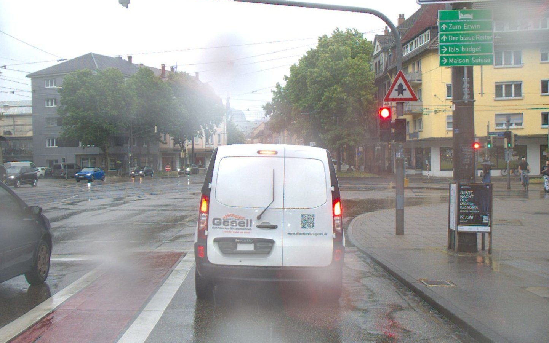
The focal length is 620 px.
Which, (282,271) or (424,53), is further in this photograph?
(424,53)

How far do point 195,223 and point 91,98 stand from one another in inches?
2853

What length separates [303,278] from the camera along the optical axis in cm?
676

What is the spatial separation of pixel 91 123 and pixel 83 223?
62.5 meters

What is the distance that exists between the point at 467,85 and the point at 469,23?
3.57 feet

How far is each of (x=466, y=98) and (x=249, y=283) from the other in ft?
21.9

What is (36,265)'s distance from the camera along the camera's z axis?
25.7ft

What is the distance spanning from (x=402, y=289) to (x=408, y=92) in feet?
25.1

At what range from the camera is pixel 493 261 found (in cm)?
1157

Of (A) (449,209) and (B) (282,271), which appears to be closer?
(B) (282,271)

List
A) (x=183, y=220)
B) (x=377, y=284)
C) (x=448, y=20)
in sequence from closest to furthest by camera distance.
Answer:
(x=183, y=220)
(x=377, y=284)
(x=448, y=20)

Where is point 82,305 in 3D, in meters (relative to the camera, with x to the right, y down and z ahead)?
(-2.15, 1.43, 6.91)

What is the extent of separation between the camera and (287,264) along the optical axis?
22.2ft

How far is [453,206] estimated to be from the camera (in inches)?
477

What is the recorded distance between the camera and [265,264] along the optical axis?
267 inches

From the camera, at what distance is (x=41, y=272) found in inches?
316

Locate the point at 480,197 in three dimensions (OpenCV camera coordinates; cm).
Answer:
(388, 46, 1161)

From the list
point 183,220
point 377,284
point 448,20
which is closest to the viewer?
point 183,220

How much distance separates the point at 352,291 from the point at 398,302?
502 millimetres

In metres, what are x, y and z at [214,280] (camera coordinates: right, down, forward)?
(-0.66, 1.14, 6.79)

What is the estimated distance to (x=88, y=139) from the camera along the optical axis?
7953 centimetres

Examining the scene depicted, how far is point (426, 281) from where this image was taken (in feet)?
27.0

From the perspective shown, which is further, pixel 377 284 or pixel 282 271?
pixel 377 284
